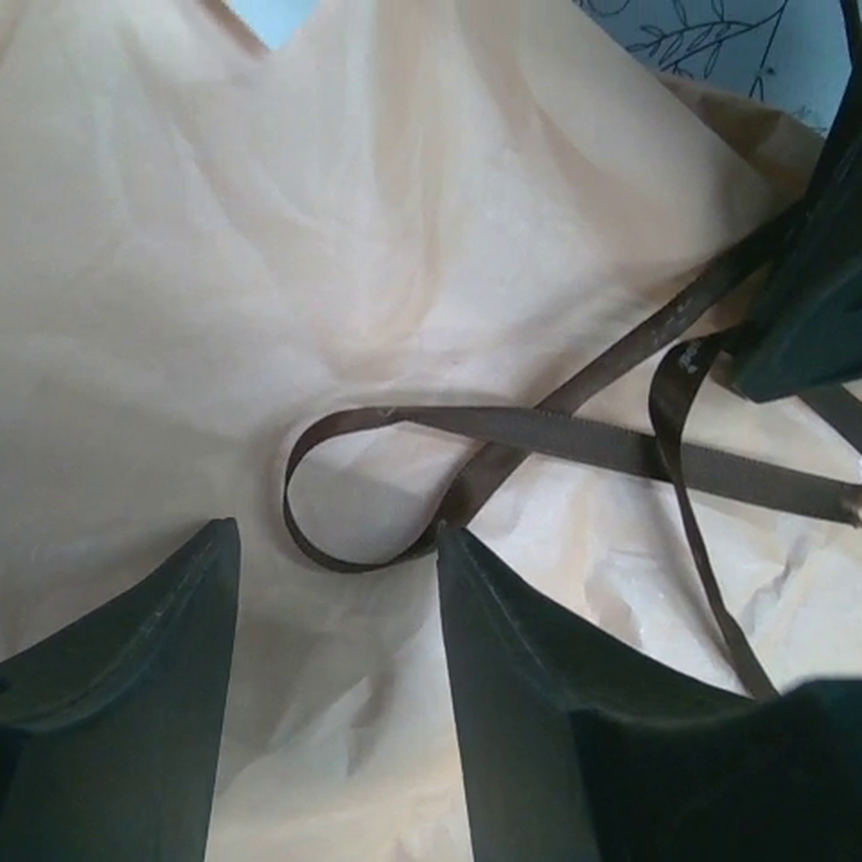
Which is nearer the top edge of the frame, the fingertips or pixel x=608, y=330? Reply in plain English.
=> Pixel x=608, y=330 is closer to the top edge than the fingertips.
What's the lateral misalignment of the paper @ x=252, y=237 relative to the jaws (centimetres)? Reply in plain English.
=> The side offset from the fingertips to the paper @ x=252, y=237 works out to 1.7 cm to the left.
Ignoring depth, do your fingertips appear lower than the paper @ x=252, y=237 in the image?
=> Yes.
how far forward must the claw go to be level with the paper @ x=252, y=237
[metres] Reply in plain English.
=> Counting only the direction the gripper points, the paper @ x=252, y=237 is ahead of the jaw tips by 0.043 m.
